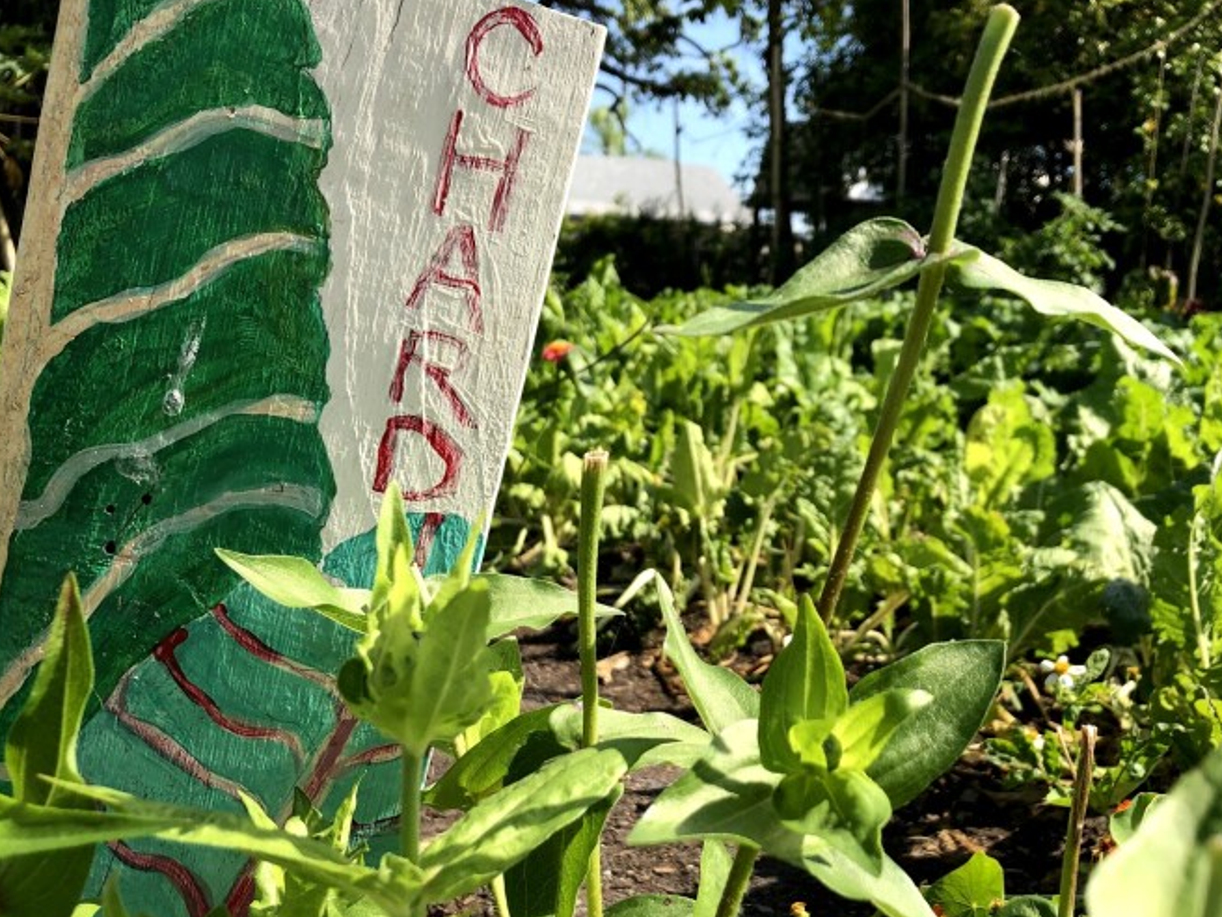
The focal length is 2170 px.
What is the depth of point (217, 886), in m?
0.935
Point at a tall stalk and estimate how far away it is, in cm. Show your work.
Location: (924, 295)
Endpoints: (829, 625), (1003, 4)
Size in the image = √((1003 - 829)² + (625 - 4)²) = 645 px
Real size ≈ 18.1 cm
Depth = focal length · real size / size in the image = 2170 · 18.1 / 645 = 60.9 cm
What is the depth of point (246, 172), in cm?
88.7
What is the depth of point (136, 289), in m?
0.879
